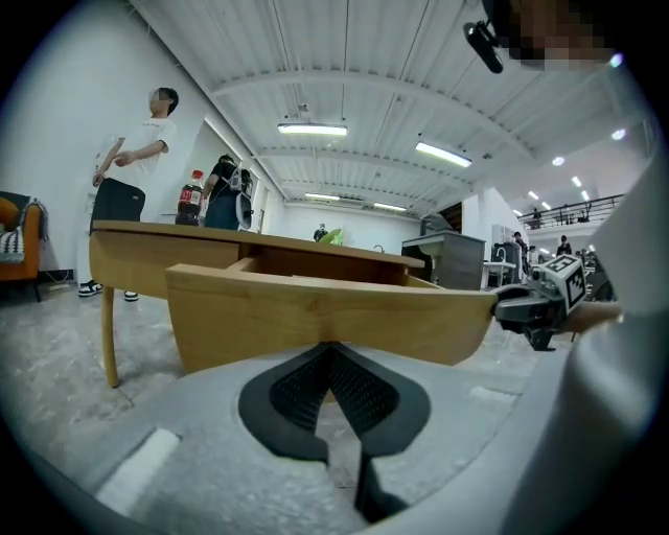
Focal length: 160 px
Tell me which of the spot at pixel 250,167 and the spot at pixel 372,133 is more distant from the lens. The spot at pixel 250,167 is further away.
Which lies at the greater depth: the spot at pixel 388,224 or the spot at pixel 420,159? I think the spot at pixel 388,224.
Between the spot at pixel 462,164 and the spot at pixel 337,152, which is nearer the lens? It looks like the spot at pixel 462,164 is nearer.
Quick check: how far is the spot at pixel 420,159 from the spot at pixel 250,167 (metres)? About 4.1m.
